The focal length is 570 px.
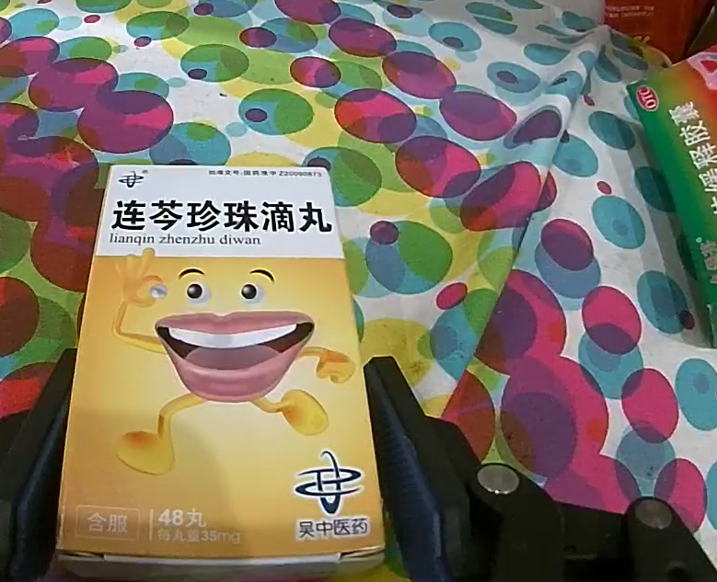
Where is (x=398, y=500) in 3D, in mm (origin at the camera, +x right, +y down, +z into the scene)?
(8, 34, 89)

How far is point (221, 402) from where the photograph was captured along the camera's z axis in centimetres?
9.2

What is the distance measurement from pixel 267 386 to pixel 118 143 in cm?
10.3

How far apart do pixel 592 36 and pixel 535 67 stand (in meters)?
0.05

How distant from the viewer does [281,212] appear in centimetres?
11.7

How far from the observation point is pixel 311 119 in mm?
179

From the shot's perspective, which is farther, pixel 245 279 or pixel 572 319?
pixel 572 319

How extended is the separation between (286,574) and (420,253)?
0.309ft

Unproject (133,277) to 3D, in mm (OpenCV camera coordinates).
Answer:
(-42, -2, 102)

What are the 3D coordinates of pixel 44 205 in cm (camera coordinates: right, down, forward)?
(-8.6, -2.3, 13.8)

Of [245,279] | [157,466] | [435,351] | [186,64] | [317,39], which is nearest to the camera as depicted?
[157,466]

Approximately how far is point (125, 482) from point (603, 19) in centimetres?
32.4

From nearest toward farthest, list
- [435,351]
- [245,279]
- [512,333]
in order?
[245,279]
[435,351]
[512,333]

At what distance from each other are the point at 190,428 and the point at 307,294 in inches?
1.32

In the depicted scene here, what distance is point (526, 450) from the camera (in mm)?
133

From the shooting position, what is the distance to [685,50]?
267mm

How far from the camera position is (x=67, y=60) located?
0.17m

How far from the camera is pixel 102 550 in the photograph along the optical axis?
74 mm

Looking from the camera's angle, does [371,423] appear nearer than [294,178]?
Yes

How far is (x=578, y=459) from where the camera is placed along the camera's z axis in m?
0.14

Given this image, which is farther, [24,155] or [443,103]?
[443,103]

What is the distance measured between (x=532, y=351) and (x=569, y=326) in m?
0.02

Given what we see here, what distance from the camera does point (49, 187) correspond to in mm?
142
